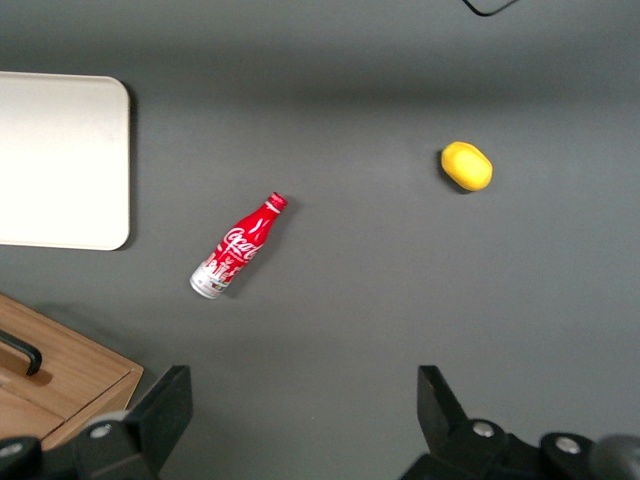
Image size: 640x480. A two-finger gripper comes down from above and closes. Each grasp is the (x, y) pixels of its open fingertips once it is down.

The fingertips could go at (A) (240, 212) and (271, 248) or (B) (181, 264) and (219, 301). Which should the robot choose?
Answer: A

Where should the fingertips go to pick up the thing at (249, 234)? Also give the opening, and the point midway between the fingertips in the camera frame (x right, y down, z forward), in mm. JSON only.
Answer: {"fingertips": [[223, 229], [258, 261]], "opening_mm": 73, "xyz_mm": [-129, 8, 598]}

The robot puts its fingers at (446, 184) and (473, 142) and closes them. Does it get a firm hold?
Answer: Yes

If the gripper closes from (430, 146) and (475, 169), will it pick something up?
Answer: No

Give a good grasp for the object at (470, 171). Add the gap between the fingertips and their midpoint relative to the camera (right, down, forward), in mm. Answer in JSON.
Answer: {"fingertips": [[458, 194], [471, 139]], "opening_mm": 85, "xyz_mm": [215, -113, 589]}

